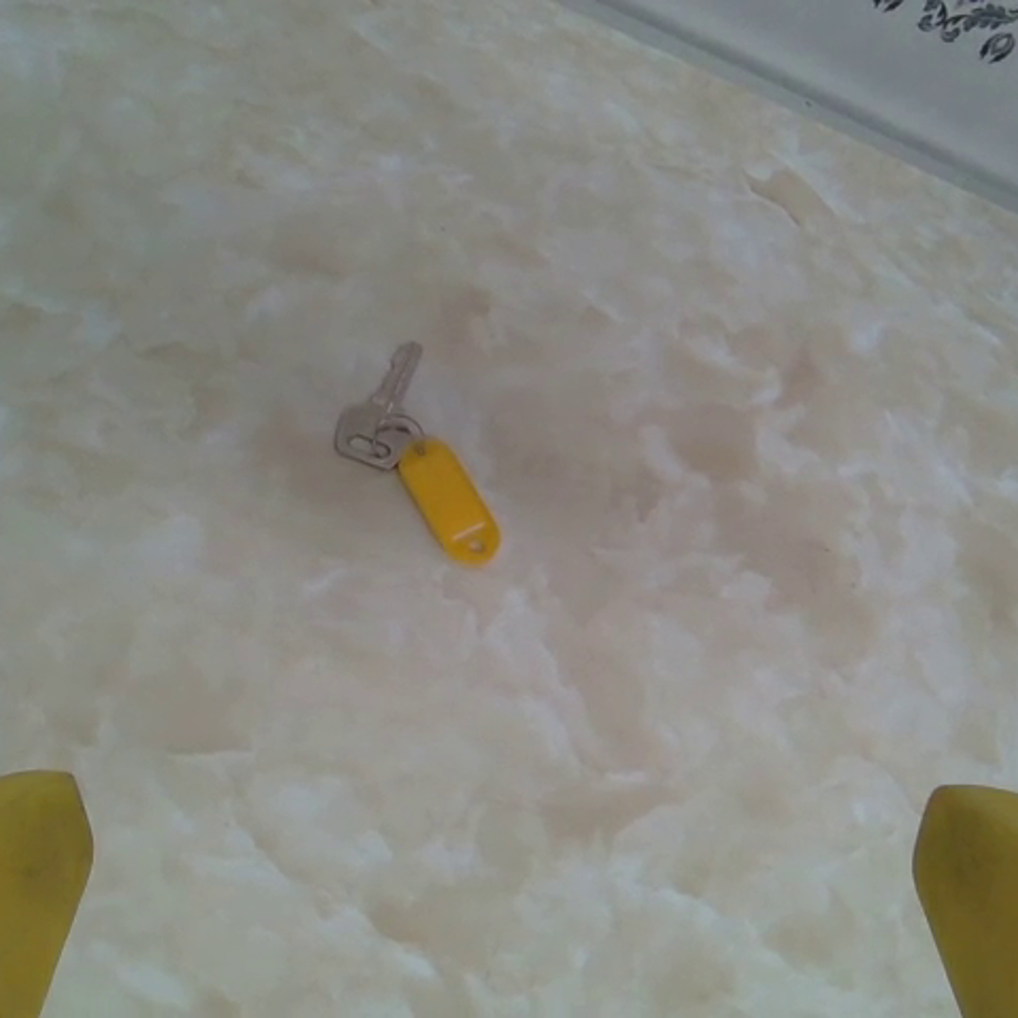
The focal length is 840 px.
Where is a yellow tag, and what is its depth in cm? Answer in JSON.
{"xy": [433, 476], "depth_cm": 28.9}
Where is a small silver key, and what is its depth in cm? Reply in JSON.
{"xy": [372, 435], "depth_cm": 29.4}
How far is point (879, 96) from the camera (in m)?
0.44
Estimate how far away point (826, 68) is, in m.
0.43
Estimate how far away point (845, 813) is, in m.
0.29
